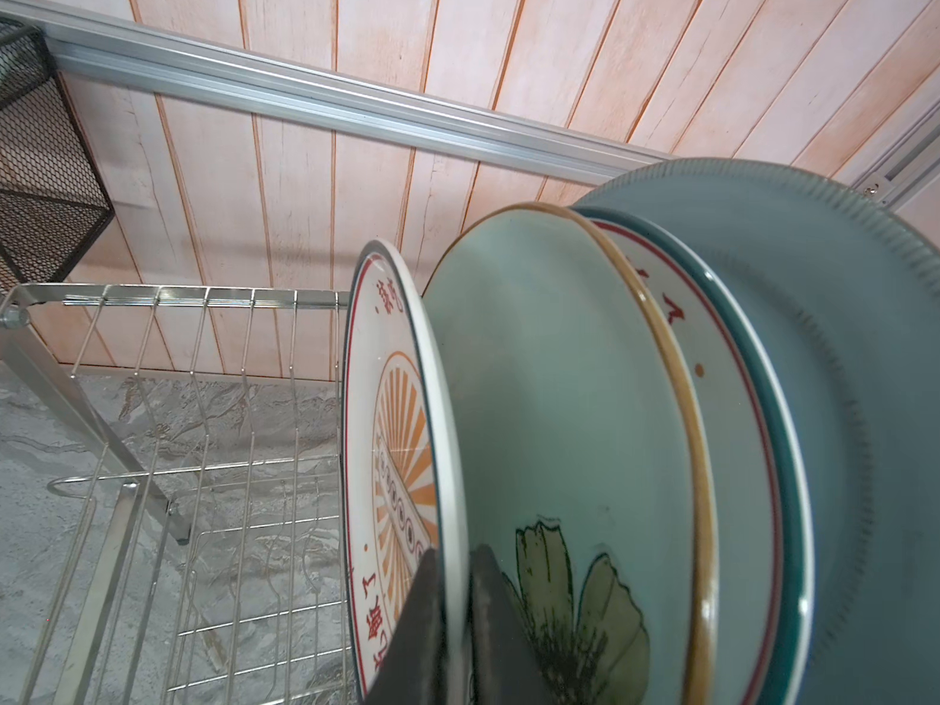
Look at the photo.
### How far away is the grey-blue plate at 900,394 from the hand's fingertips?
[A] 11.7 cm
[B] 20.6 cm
[A]

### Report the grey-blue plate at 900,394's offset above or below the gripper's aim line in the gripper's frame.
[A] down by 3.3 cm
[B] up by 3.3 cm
[B]

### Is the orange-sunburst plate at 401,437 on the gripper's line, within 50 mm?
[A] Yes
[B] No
[A]

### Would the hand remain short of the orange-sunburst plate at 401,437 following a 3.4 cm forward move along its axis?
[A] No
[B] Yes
[B]

